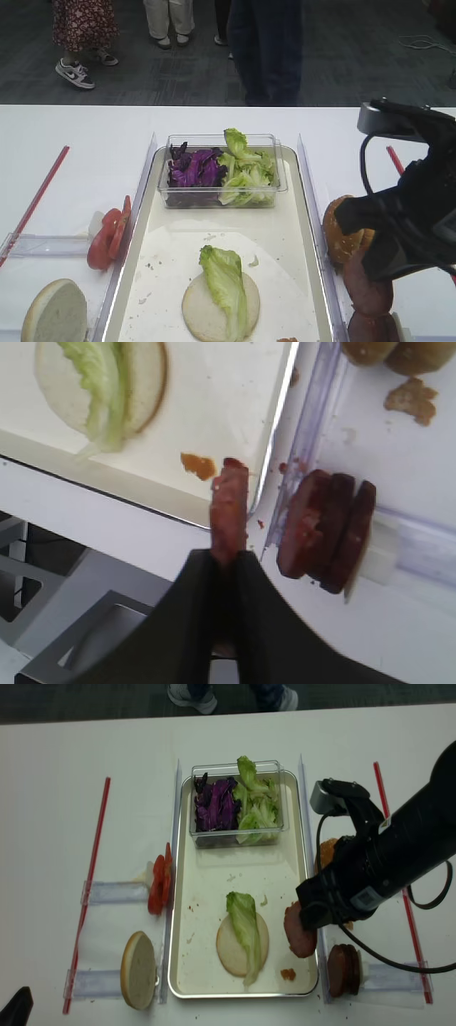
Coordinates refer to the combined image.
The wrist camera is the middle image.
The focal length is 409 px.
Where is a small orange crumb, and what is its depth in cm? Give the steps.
Position in the image: (198, 465)
Endpoints: (196, 476), (200, 456)
Size in the image = √((200 − 196)² + (476 − 456)²) = 20 px
True size ≈ 1.4 cm
Depth = focal length × true size ÷ size in the image = 409 × 1.4 ÷ 20 = 28.6 cm
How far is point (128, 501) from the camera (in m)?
0.264
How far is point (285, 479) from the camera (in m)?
0.255
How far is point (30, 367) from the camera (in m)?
0.291
